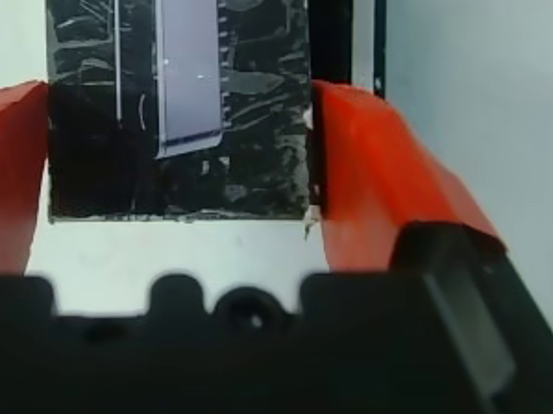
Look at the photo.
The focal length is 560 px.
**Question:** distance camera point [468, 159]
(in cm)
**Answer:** 18.5 centimetres.

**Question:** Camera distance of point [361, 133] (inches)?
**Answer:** 3.9 inches.

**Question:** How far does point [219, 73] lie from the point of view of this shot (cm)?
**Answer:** 11.1 centimetres.

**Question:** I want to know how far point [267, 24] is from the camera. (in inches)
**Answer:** 4.4 inches.

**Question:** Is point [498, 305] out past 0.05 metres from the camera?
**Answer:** Yes.

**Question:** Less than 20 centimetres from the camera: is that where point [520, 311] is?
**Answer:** Yes.

